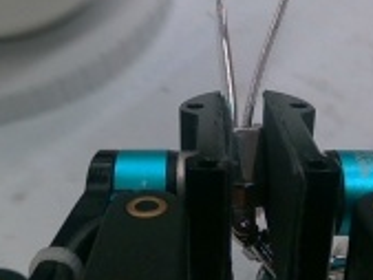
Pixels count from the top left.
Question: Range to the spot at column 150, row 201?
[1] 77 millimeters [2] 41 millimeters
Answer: 1

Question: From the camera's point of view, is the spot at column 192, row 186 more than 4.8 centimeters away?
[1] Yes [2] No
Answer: 1

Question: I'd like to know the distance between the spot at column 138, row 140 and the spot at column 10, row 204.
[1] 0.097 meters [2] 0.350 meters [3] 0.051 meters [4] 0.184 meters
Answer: 3

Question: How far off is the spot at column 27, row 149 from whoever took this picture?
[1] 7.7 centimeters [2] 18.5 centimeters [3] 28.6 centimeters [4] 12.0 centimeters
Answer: 2

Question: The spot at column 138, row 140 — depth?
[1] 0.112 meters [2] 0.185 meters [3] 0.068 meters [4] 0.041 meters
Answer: 2

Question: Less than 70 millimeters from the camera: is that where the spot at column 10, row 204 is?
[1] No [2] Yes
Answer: 1

